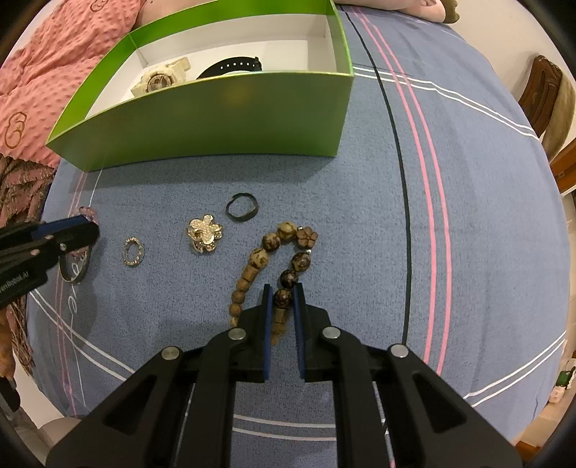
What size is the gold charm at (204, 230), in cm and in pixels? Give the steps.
Physical size: about 2.1 cm
Edges: (199, 219), (213, 250)
Apparent size = sqrt((213 - 199)^2 + (250 - 219)^2) = 34 px
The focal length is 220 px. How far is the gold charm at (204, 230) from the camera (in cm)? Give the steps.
Distance = focal length * physical size / apparent size = 220 * 2.1 / 34 = 13.6 cm
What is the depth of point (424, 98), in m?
0.165
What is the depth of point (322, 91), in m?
0.092
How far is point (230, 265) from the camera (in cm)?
13.6
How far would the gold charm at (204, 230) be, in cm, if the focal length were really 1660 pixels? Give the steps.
Distance = focal length * physical size / apparent size = 1660 * 2.1 / 34 = 102.5 cm
